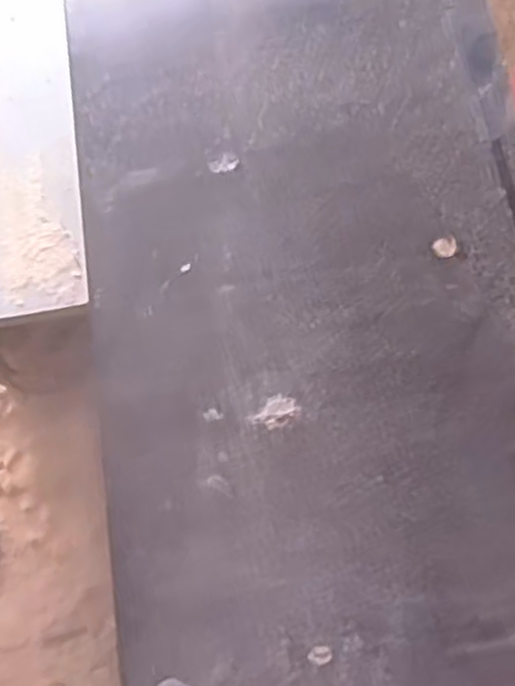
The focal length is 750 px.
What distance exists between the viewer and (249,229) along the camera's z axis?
28.07 inches

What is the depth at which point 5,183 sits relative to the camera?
749 mm

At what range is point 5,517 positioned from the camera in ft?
5.068

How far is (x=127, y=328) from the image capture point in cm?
70.1

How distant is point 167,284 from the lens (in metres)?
0.708

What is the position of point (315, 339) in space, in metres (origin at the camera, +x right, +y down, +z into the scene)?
(0.055, -0.006, 0.688)

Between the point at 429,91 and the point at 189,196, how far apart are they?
0.870 feet

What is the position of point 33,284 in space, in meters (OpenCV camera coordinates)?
(-0.210, -0.058, 0.722)

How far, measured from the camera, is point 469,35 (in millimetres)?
741

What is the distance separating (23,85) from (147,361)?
32.5 cm

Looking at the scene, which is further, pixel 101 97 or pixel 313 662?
pixel 101 97

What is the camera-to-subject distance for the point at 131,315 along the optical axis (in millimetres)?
704

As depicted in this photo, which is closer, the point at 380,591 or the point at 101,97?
the point at 380,591

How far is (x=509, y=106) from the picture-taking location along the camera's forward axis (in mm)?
730

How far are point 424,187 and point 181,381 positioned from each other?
0.977 ft

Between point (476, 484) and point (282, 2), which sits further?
point (282, 2)

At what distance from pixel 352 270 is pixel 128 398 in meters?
0.235

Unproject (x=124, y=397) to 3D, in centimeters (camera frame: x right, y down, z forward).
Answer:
(-11.7, 4.5, 68.7)

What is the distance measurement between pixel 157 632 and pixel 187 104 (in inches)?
19.17

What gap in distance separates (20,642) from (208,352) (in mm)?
1094

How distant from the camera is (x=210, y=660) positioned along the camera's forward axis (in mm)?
636
